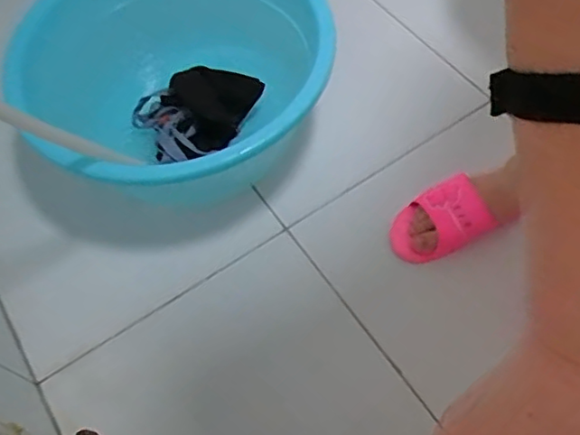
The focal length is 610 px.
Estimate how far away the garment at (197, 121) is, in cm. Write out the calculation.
Endpoints: (132, 112), (250, 112)
Real span ≈ 18.4 cm
Span in the image = 250 − 132 = 118 px
Depth = focal length × real span ÷ span in the image = 610 × 18.4 ÷ 118 = 95.1 cm
